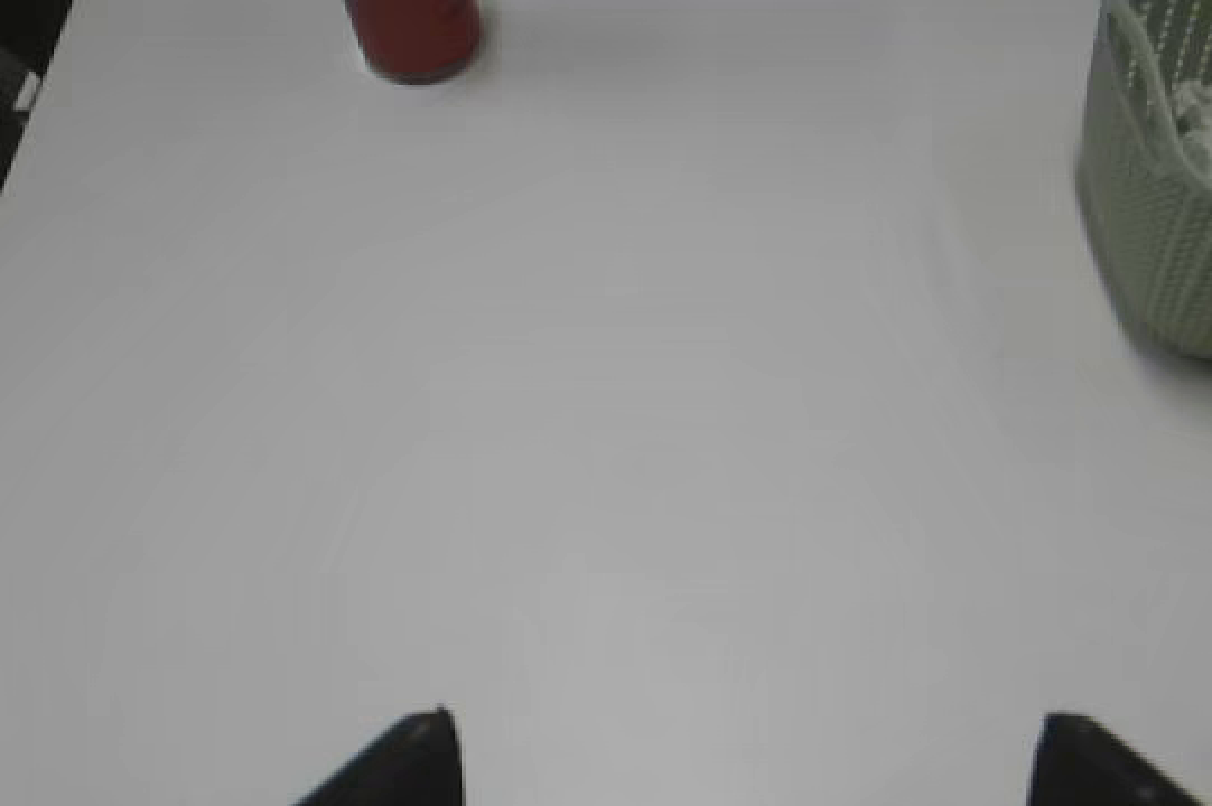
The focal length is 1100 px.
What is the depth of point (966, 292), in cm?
41.1
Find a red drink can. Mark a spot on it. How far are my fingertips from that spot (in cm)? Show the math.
Where the fingertips would meet: at (737, 790), depth ≈ 12.0 cm
Red drink can: at (415, 39), depth ≈ 45.8 cm
Ahead = object depth − fingertip depth = 45.8 − 12.0 = 33.8 cm
Right of the fingertips ≈ -12.7 cm
Down from the fingertips ≈ -22.2 cm
Total distance = √(ahead² + right² + down²) = √(33.8² + (-12.7)² + (-22.2)²) = 42.4 cm
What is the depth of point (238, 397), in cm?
38.9
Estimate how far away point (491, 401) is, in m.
0.39
